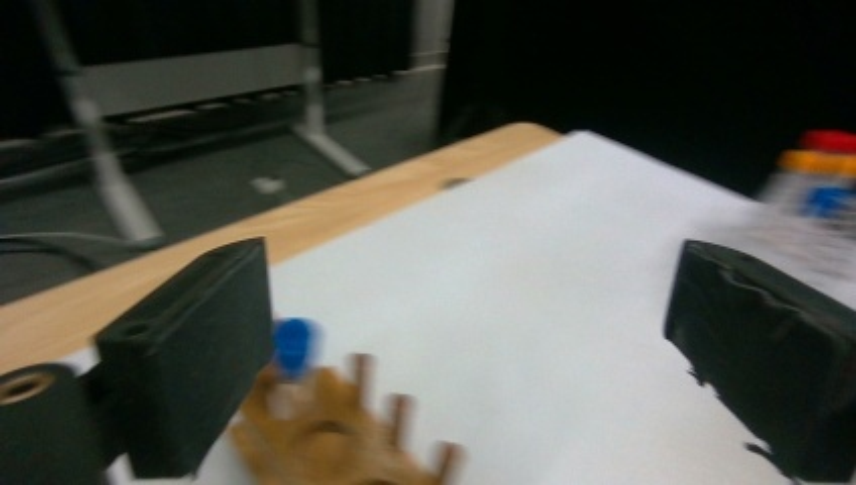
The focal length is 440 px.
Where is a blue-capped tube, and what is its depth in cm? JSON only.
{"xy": [293, 350], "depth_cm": 15.2}
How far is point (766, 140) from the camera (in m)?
0.841
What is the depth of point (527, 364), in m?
0.306
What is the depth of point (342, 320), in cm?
32.1
